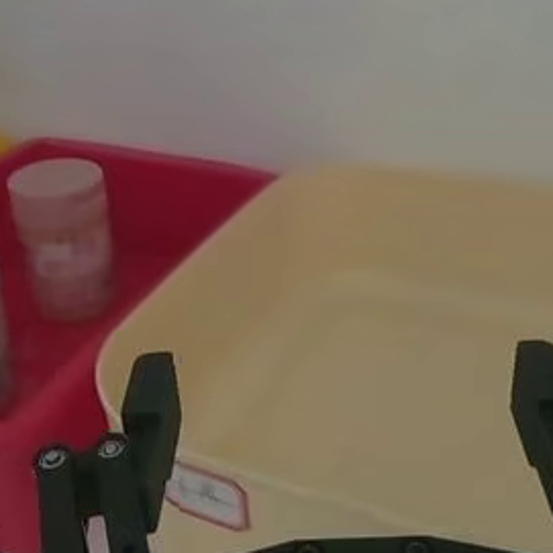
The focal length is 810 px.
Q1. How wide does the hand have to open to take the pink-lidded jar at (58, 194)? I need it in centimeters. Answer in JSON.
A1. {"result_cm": 4.4}

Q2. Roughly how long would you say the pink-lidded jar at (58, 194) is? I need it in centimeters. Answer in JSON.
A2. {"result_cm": 8.9}

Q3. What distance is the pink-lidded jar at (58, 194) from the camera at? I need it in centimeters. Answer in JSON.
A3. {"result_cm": 41.4}

